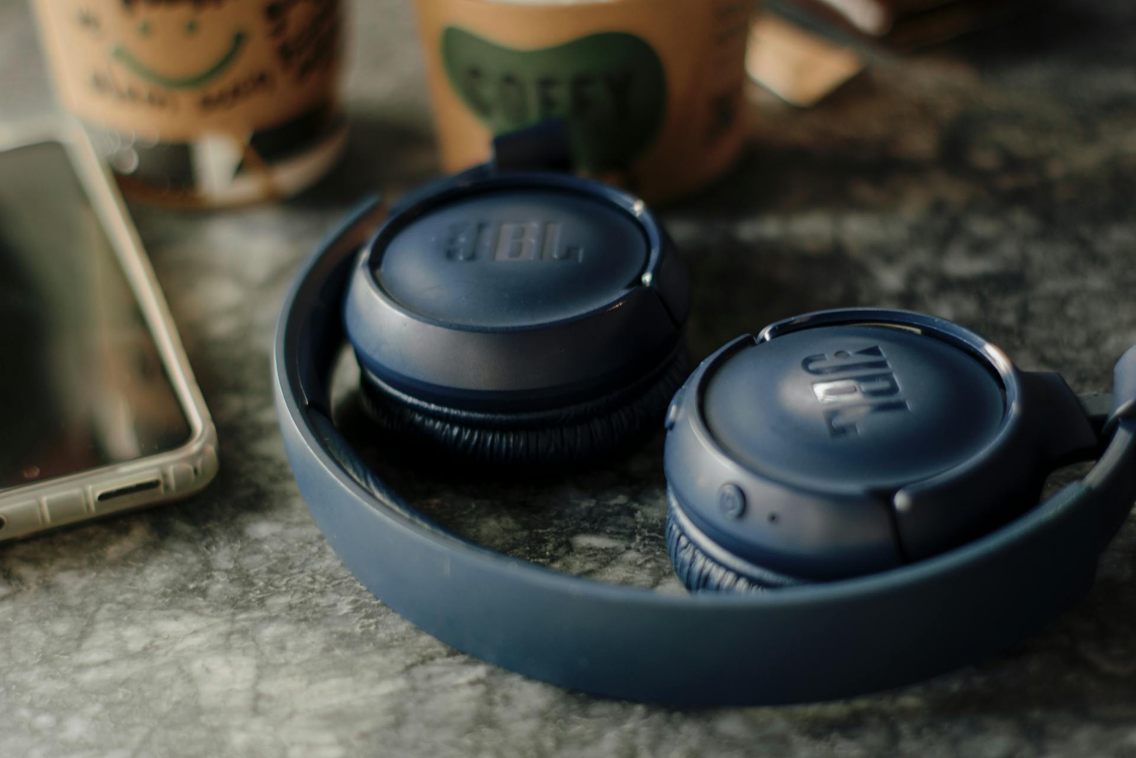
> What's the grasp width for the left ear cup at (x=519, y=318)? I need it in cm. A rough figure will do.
7 centimetres or so.
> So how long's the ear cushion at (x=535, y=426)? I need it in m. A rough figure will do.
Best guess, 0.06 metres.
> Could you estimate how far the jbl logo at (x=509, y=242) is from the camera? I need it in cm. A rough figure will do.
38 centimetres.
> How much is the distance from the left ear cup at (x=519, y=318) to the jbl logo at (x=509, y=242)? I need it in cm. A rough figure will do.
Around 3 centimetres, point to point.
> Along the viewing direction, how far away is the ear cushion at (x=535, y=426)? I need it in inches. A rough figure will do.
14 inches, roughly.
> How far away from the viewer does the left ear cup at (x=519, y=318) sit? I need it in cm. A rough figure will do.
Roughly 36 centimetres from the viewpoint.
